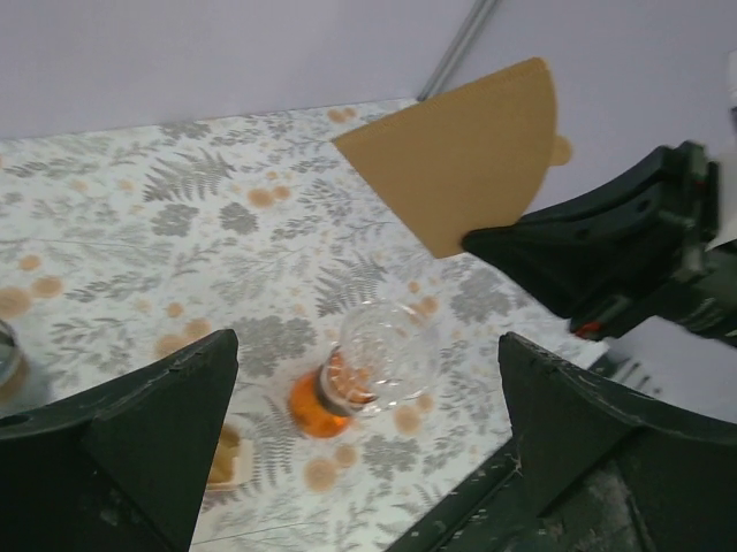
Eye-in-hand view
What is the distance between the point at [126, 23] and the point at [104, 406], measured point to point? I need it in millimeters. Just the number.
645

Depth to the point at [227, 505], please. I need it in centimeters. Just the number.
49.0

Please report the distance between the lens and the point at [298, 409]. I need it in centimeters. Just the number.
55.5

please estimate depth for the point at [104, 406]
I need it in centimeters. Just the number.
8.1

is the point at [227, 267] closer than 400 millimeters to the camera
No.

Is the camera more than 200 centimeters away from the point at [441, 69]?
No.

